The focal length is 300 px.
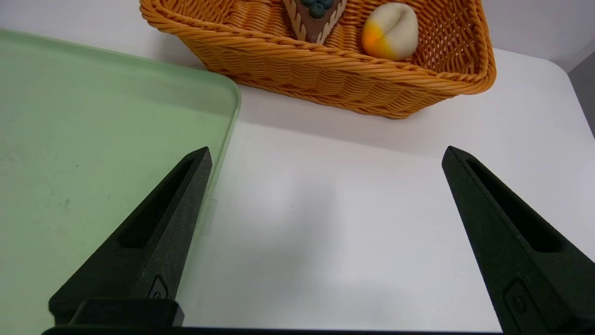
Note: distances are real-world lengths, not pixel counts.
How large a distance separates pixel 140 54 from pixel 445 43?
0.323 m

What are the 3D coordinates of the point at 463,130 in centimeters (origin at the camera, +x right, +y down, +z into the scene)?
(18.1, -4.4, 33.2)

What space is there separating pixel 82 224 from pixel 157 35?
22.2 centimetres

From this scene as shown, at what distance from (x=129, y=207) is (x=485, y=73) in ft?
1.005

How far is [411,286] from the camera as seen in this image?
9.50 inches

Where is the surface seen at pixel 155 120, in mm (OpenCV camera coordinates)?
(-135, -45, 280)

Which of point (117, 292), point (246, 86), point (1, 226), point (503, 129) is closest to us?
point (117, 292)

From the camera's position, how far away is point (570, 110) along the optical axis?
0.372m

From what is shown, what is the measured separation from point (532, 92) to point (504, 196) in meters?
0.387

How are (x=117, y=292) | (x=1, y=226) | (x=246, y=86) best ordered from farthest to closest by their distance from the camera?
(x=246, y=86) → (x=1, y=226) → (x=117, y=292)

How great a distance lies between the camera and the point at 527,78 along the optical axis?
0.391m

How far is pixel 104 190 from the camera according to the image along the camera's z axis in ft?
0.794

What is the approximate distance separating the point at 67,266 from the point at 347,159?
0.238 m

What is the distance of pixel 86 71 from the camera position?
296mm

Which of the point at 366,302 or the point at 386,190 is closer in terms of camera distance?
the point at 366,302

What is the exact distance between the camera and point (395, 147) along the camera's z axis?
30.7 centimetres

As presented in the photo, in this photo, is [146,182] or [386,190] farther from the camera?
[386,190]

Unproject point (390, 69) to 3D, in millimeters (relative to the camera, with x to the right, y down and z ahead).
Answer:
(70, -78, 234)

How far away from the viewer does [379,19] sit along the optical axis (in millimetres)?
329

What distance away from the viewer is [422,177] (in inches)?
11.55

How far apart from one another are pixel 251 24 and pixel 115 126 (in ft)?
0.612

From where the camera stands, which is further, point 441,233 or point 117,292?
point 441,233

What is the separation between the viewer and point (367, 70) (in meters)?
0.233
